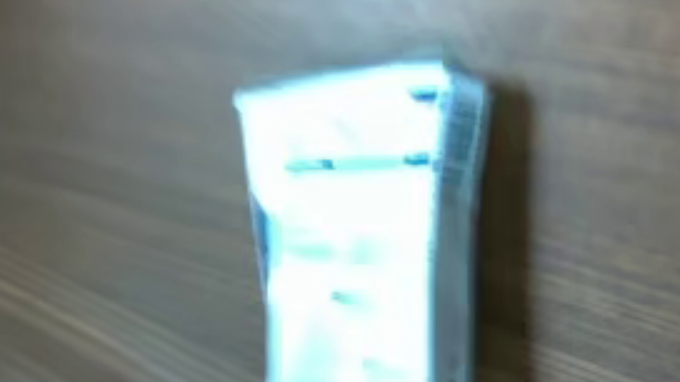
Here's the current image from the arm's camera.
What's the distance from my viewpoint to the surface at (x=126, y=373) in cm? Round it.

33 cm

Quick check: how far is the surface at (x=218, y=178) from the surface at (x=206, y=303) in cm? Round it.

5 cm

I want to know how far the surface at (x=583, y=213) is from the camera. Answer in cm. Round it.

22 cm

quick q: the surface at (x=218, y=178) farther from cam than the surface at (x=648, y=250)? Yes or no?

Yes

depth from camera for the surface at (x=318, y=86)
Answer in cm. Round it.

25 cm

Give the depth of the surface at (x=206, y=303) relative to the camera. Answer in cm. Round it.

30 cm

Find the depth of the surface at (x=536, y=290). Answer in cm. Round it.

23 cm

